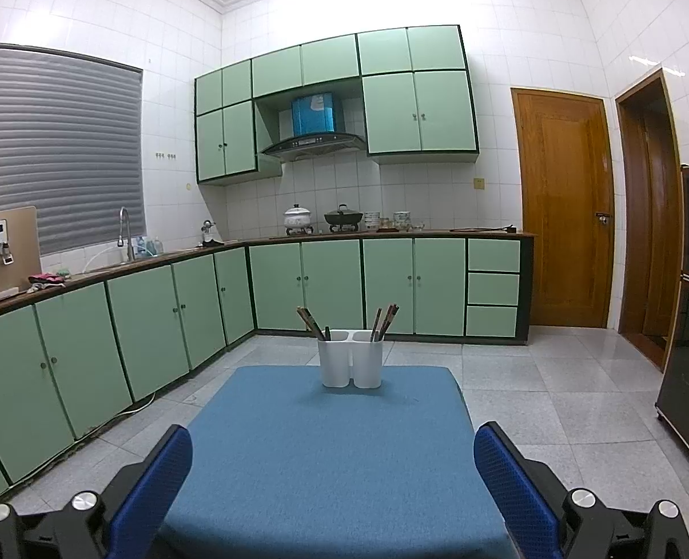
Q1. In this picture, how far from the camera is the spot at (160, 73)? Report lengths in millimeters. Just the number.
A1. 2307

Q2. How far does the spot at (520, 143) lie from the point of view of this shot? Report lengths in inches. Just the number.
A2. 97.9

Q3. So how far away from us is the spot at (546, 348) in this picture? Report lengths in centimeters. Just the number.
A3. 218.6

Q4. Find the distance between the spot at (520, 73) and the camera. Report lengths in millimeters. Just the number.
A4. 2348

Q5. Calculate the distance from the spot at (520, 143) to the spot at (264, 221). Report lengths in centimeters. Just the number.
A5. 239.5

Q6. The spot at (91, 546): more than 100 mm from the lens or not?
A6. No.

